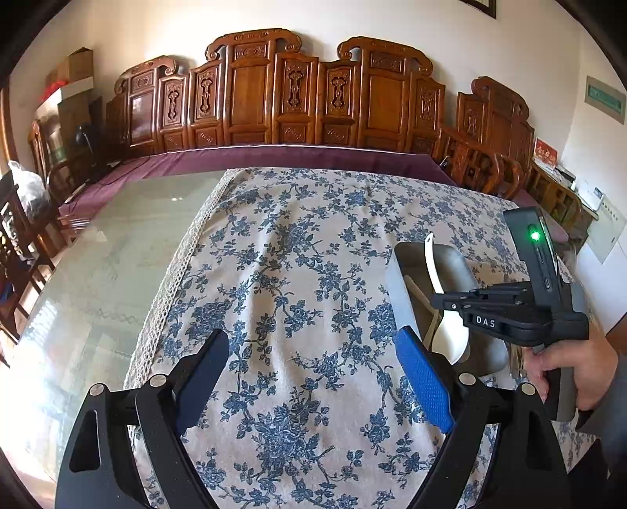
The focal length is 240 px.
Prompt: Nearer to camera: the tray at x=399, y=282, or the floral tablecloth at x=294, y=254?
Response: The tray, I think.

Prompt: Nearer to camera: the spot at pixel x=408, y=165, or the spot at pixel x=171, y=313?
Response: The spot at pixel x=171, y=313, I think.

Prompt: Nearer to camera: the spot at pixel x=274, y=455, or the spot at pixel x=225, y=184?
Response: The spot at pixel x=274, y=455, I think.

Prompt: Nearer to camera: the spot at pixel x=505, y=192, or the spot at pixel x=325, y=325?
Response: The spot at pixel x=325, y=325, I think.

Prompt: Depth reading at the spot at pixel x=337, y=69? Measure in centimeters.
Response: About 92.1 centimeters.

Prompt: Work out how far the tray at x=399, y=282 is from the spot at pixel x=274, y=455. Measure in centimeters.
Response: About 24.4 centimeters apart.

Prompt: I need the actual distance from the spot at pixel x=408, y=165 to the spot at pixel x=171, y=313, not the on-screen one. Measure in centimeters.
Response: It comes to 106.8 centimeters.

